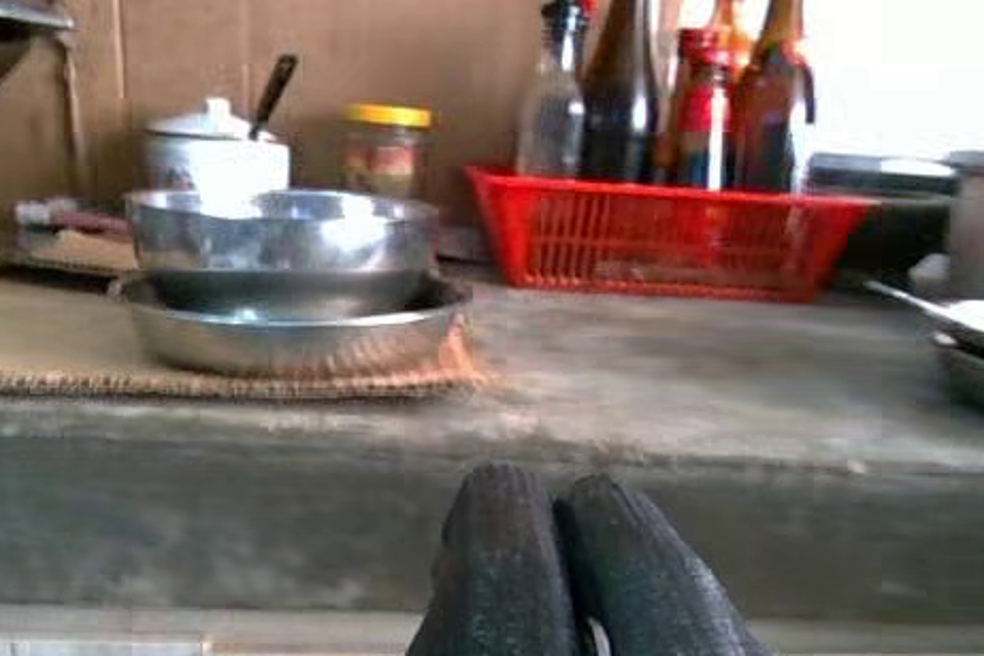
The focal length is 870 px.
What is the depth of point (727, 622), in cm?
6.8
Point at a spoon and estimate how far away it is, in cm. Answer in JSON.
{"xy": [286, 64], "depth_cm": 65.9}
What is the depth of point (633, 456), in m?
0.35
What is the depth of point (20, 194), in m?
0.82
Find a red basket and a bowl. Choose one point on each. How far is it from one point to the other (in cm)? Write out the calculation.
Red basket: pixel (565, 235), depth ~ 65.1 cm
Bowl: pixel (305, 256), depth ~ 36.5 cm
Gap in the image plane ~ 15.8 cm
Depth gap = 65.1 - 36.5 = 28.6 cm
Straight-line distance = sqrt(gap in the image plane**2 + depth gap**2) = sqrt(15.8**2 + 28.6**2) = 32.7 cm
